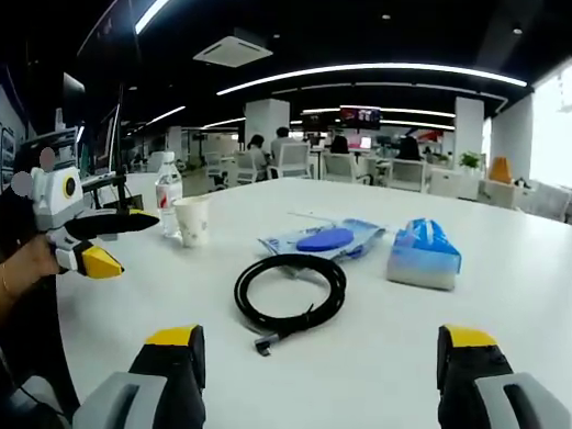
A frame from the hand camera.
Prompt: Which one is farther, camera-wise: the paper cup seen at 194,222 or the blue tissue pack seen at 424,255?
Response: paper cup

Prompt: Depth comparison between the spot at 277,352 and the white table seen at 383,363: which is farther?
Response: spot at 277,352

Prompt: What's the depth to the spot at 472,367? I need it in cm.
Response: 5.1

Prompt: the spot at 339,65 or the spot at 401,281 nearer to camera
Response: spot at 401,281

Prompt: Estimate the camera's range to the spot at 240,124. I need it in cm.
Response: 482.8

Prompt: Is the spot at 235,392 nearer to the camera than the spot at 338,350, or the other way round?
Response: spot at 235,392

